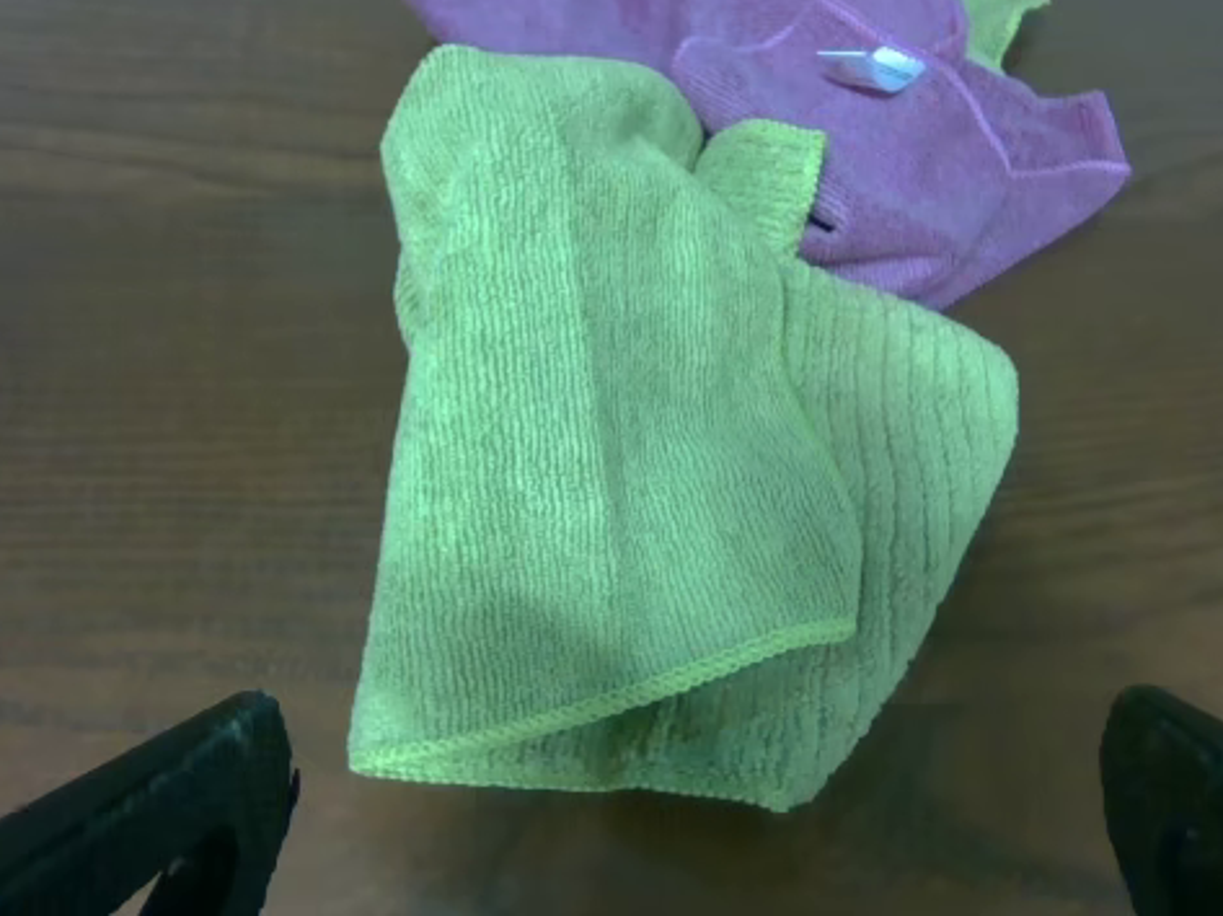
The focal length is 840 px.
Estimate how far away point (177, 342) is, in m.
0.242
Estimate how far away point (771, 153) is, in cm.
24.5
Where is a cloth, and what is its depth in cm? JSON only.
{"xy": [968, 166], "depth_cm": 28.9}
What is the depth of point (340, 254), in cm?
26.8
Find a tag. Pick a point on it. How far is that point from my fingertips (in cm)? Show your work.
Where the fingertips would meet: at (681, 754), depth ≈ 9.5 cm
Tag: at (882, 71), depth ≈ 29.2 cm
Forward = object depth - fingertip depth = 29.2 - 9.5 = 19.7 cm
Right of the fingertips ≈ 7.0 cm
Down from the fingertips ≈ -16.6 cm
Distance = √(forward² + right² + down²) = √(19.7² + 7.0² + (-16.6)²) = 26.7 cm
